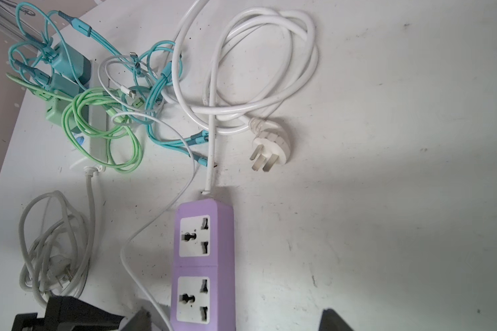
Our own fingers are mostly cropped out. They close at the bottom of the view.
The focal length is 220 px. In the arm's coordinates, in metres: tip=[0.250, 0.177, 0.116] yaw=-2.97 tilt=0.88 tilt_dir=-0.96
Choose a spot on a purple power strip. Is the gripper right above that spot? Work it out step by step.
Purple power strip: pixel (203, 282)
Where the gripper would land: (292, 294)
Error right in the image ≈ -0.068 m
Error up in the image ≈ 0.010 m
Image right, in the arm's axes = (cos(yaw), sin(yaw)) = (cos(-2.97), sin(-2.97)) = (-0.985, -0.171)
Image up, in the arm's axes = (-sin(yaw), cos(yaw)) = (0.171, -0.985)
Move = error right * image right + error up * image up = -0.068 * (-0.985, -0.171) + 0.010 * (0.171, -0.985) = (0.069, 0.002) m
New position = tip + move = (0.250, 0.177) + (0.069, 0.002) = (0.319, 0.179) m
Distance to move = sqrt(0.069^2 + 0.002^2) = 0.069 m
Lined up (within 0.02 m)? 0.069 >= 0.02, so no
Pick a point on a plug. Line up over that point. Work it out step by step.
Plug: pixel (271, 151)
Where the gripper would land: (292, 294)
Error right in the image ≈ -0.003 m
Error up in the image ≈ 0.111 m
Image right, in the arm's axes = (cos(yaw), sin(yaw)) = (cos(-2.97), sin(-2.97)) = (-0.985, -0.171)
Image up, in the arm's axes = (-sin(yaw), cos(yaw)) = (0.171, -0.985)
Move = error right * image right + error up * image up = -0.003 * (-0.985, -0.171) + 0.111 * (0.171, -0.985) = (0.022, -0.109) m
New position = tip + move = (0.250, 0.177) + (0.022, -0.109) = (0.272, 0.068) m
Distance to move = sqrt(0.022^2 + (-0.109)^2) = 0.111 m
Lined up already (within 0.02 m)? 0.111 >= 0.02, so no
